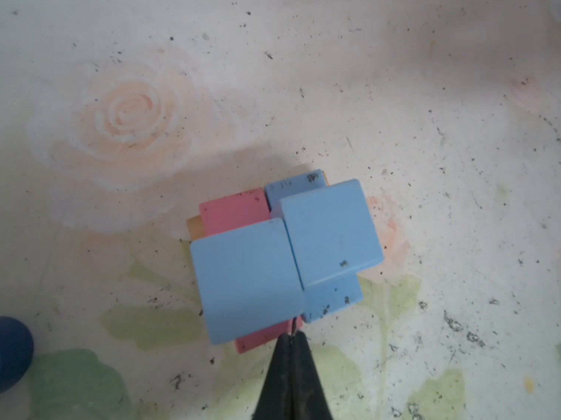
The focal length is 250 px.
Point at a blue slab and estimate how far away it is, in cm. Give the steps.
Pixel: (243, 260)
Opposite edges: (200, 293), (295, 267)
Apparent size = sqrt((295 - 200)^2 + (293 - 267)^2) = 98 px
Actual size ≈ 2.9 cm
Depth = focal length * actual size / apparent size = 250 * 2.9 / 98 = 7.4 cm
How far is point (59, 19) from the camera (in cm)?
13.9
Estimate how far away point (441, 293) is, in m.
0.153
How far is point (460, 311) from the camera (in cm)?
15.4
